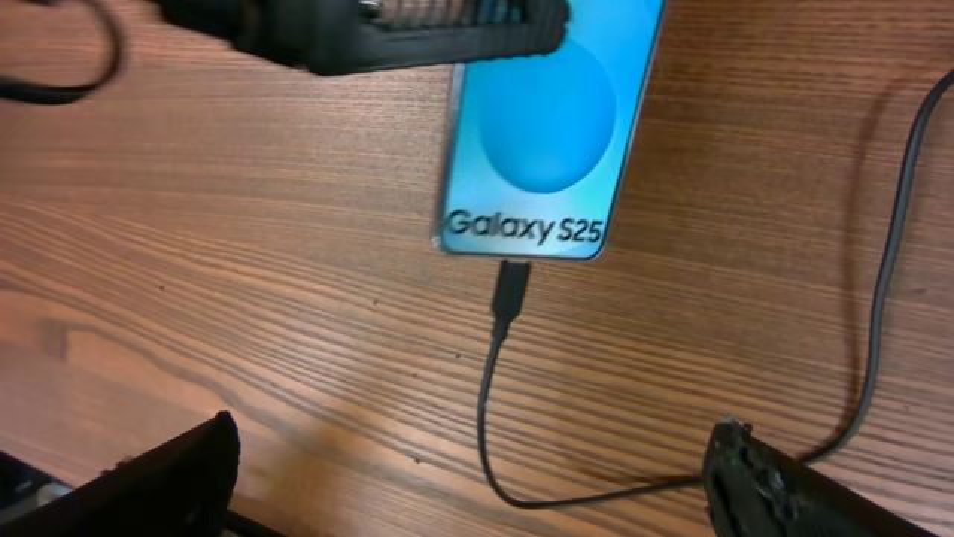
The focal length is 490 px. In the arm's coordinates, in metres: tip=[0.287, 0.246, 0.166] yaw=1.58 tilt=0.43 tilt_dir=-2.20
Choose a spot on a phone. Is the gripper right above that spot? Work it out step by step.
Phone: pixel (544, 109)
Spot straight below the gripper: (589, 278)
Offset right in the image ≈ -0.005 m
Offset up in the image ≈ 0.075 m
Image right, in the arm's axes = (cos(yaw), sin(yaw)) = (cos(1.58), sin(1.58)) = (-0.009, 1.000)
Image up, in the arm's axes = (-sin(yaw), cos(yaw)) = (-1.000, -0.009)
Move = offset right * image right + offset up * image up = -0.005 * (-0.009, 1.000) + 0.075 * (-1.000, -0.009) = (-0.075, -0.006) m
Goal = tip + move = (0.287, 0.246) + (-0.075, -0.006) = (0.212, 0.240) m
Length of the move = sqrt((-0.075)^2 + (-0.006)^2) = 0.075 m
Lined up (within 0.02 m)? 0.075 >= 0.02, so no
